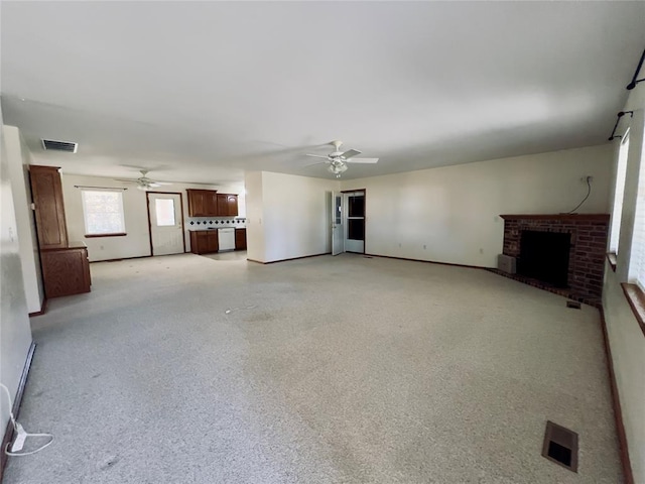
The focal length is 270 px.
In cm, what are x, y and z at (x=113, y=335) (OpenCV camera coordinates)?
(-226, 101, 290)

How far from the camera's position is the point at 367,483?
4.20 feet

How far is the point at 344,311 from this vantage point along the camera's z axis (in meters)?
3.52

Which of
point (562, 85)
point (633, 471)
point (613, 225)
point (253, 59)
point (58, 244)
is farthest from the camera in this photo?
point (58, 244)

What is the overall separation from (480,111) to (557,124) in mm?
1363

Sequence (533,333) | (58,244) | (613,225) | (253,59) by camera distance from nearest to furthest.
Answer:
(253,59) < (533,333) < (613,225) < (58,244)

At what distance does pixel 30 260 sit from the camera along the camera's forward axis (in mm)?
3422

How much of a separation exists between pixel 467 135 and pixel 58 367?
17.2ft

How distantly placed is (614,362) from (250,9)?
3553mm

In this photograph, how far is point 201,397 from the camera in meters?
1.90

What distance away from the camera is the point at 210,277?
5434 mm

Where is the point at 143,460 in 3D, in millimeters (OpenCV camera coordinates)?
(-939, 1146, 1412)

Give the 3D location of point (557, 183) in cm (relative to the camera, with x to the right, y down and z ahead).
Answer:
(429, -107, 490)

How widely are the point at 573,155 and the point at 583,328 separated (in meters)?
3.40

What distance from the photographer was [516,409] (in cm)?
176

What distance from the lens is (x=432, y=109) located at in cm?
286

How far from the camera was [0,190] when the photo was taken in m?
1.99

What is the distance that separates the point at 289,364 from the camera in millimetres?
2301

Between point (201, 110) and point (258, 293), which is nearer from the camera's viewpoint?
point (201, 110)

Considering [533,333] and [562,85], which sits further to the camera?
[533,333]

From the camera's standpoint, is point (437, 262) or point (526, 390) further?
point (437, 262)

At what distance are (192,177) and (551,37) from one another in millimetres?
8006

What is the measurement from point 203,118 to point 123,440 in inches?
117
